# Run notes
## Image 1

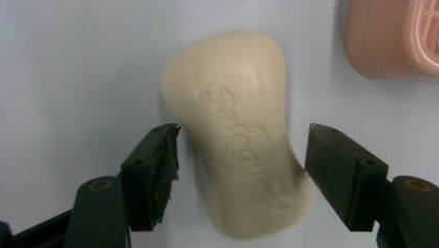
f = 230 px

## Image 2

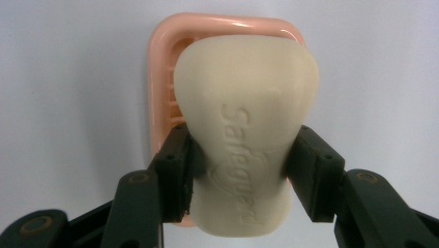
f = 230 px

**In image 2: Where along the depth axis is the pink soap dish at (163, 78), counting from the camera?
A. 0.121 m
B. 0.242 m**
A

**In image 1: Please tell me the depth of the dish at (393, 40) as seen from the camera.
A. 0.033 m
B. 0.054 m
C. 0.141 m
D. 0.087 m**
D

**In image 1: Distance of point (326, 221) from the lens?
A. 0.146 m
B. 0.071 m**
A

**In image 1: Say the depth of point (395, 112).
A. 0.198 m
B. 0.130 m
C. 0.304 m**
B

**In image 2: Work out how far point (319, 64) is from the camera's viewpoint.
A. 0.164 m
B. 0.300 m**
A

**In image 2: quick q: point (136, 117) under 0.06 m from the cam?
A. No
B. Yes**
A

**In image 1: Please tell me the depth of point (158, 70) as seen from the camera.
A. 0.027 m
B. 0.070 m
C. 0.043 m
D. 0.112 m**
D

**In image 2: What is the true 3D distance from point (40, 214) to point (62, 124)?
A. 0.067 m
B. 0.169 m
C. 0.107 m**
C

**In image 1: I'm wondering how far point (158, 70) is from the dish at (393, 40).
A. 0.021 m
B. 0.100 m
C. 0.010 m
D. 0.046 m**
B

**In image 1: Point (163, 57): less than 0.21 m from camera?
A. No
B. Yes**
B

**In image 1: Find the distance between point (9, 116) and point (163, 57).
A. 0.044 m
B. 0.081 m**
B

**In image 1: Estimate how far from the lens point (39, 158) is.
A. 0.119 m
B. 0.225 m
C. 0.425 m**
A

